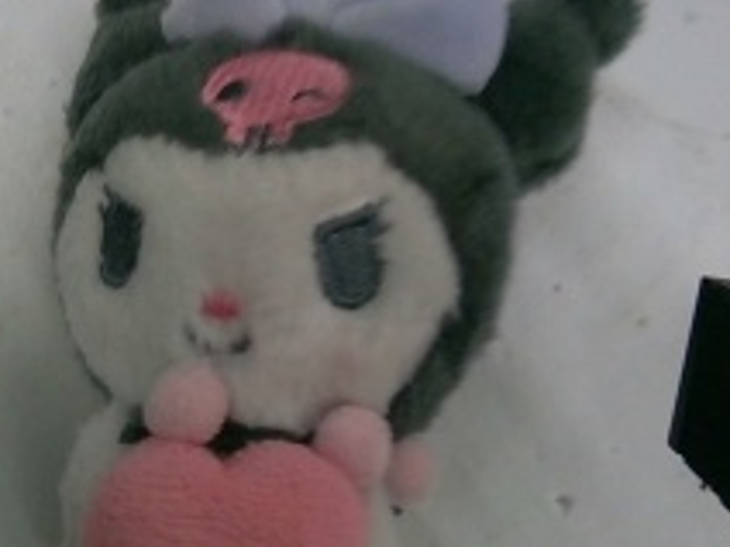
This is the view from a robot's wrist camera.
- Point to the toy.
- (284, 263)
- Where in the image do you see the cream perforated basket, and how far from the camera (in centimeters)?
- I can't see the cream perforated basket here.
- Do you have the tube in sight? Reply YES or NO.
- NO
